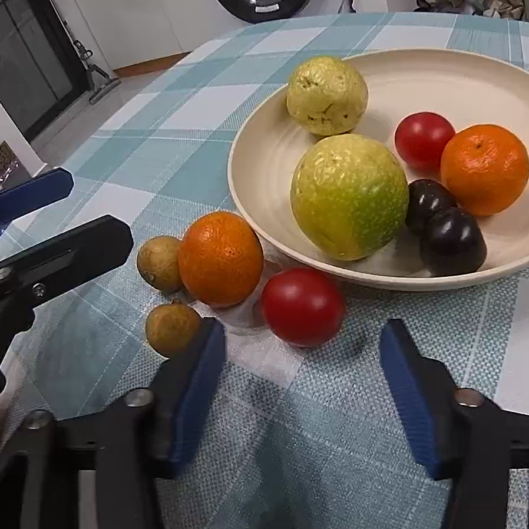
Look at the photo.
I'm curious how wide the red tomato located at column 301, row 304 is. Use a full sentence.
To grasp the red tomato located at column 301, row 304, the gripper must open about 3.0 centimeters.
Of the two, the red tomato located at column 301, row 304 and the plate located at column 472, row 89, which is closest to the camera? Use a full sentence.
Of the red tomato located at column 301, row 304 and the plate located at column 472, row 89, the shallower in depth is the red tomato.
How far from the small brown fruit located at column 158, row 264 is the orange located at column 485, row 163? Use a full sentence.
The estimated distance from the small brown fruit located at column 158, row 264 to the orange located at column 485, row 163 is 14.8 centimeters.
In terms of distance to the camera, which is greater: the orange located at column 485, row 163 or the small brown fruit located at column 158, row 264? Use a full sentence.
Comparing the orange located at column 485, row 163 with the small brown fruit located at column 158, row 264, the object at greater depth is the small brown fruit.
